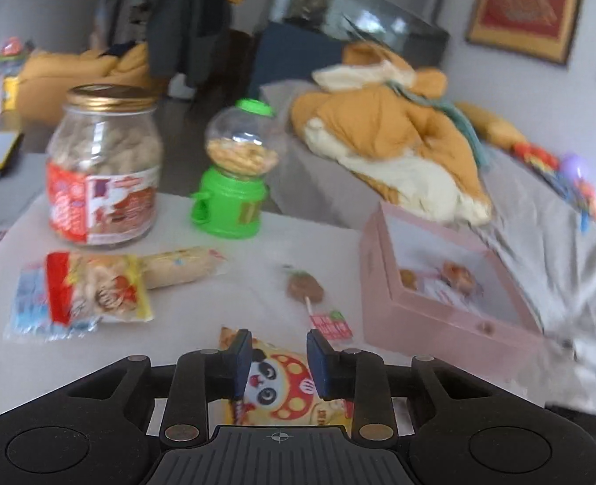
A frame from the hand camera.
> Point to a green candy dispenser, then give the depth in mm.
(234,182), 346 mm
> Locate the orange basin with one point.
Not in this picture.
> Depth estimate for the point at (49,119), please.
Around 1109 mm.
